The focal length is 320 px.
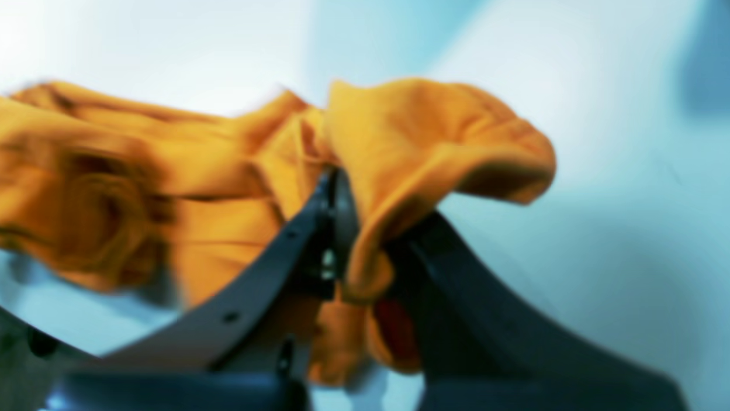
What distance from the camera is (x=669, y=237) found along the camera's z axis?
0.163 m

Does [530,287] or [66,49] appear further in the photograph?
[66,49]

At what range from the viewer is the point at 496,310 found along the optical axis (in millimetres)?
60

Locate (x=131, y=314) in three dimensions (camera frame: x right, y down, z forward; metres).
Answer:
(-0.168, 0.078, 0.228)

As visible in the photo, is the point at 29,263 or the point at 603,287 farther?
the point at 29,263

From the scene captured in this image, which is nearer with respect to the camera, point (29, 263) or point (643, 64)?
point (643, 64)

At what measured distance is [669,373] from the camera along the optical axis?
0.514 feet

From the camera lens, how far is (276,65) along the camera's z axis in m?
0.222

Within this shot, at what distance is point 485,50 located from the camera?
191 mm

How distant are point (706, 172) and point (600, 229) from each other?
0.058 m

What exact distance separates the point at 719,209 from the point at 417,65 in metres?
0.177

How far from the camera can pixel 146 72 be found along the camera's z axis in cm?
24.8

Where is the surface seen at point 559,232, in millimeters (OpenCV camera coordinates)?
(106, 15, 175)

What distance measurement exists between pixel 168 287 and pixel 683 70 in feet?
1.077

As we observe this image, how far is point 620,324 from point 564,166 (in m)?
0.087

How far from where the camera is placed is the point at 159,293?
0.214 m

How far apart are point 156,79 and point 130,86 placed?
25 millimetres

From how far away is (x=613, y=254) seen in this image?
0.550 feet

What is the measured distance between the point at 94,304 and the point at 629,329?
351 mm

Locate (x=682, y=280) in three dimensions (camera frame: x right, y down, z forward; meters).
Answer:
(0.161, 0.038, 0.160)

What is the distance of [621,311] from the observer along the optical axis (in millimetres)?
164
